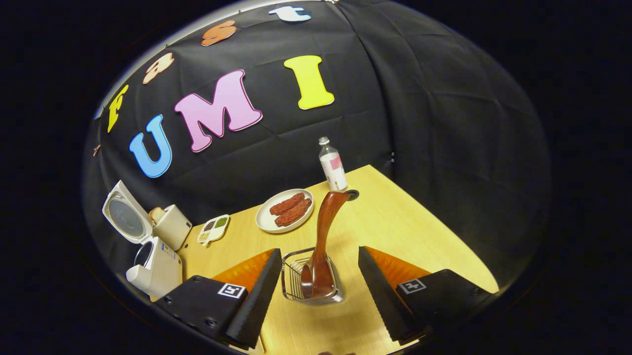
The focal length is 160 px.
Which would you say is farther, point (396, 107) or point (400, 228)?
point (396, 107)

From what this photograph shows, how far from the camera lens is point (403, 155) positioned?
733 millimetres

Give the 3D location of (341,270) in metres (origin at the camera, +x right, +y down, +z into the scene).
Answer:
(0.049, 0.194, 0.257)

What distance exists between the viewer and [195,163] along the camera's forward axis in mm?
574

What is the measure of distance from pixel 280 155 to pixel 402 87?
667 mm

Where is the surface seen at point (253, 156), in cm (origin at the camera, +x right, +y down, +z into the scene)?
(-27.1, -12.2, 63.8)

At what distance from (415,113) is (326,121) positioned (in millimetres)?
416

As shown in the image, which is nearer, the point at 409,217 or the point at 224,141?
the point at 409,217

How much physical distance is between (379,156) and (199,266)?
3.204 ft

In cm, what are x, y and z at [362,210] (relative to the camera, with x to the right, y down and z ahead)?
(12.0, 8.6, 39.5)

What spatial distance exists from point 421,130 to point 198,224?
4.151ft

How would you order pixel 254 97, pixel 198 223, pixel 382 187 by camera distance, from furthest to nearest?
pixel 198 223 > pixel 254 97 > pixel 382 187

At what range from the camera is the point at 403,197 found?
37.8 cm

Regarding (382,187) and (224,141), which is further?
(224,141)

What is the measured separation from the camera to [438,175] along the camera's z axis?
0.58m

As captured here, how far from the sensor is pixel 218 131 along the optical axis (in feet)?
1.81

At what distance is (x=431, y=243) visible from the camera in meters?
0.23

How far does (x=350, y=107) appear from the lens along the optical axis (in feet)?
2.13

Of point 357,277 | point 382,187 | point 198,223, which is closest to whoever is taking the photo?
point 357,277

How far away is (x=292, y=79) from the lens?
0.54 m

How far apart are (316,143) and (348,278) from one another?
0.60 metres

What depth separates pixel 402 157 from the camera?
74.3 centimetres

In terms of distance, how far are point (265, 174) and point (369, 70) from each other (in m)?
0.79
